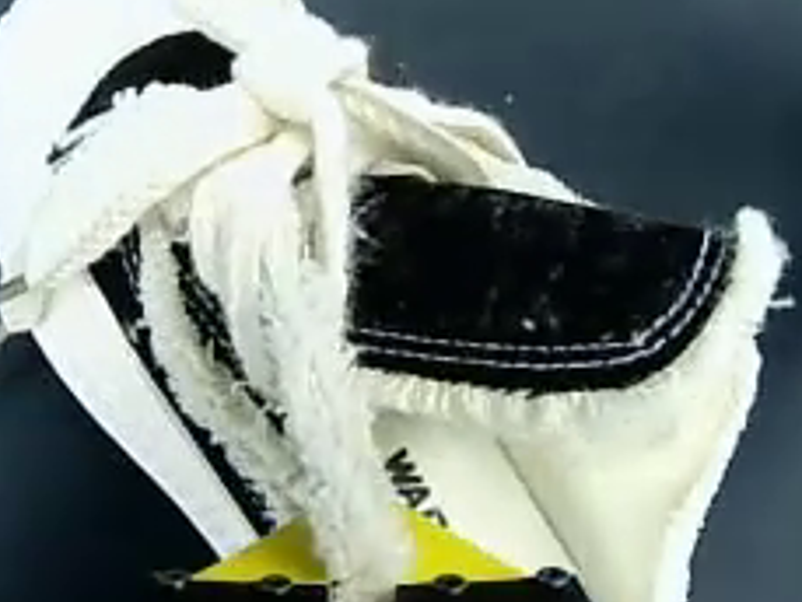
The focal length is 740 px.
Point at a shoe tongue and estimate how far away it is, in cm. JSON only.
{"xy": [481, 285], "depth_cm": 11.8}
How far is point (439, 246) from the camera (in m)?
0.12
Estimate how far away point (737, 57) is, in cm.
28.3
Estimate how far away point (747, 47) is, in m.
0.29
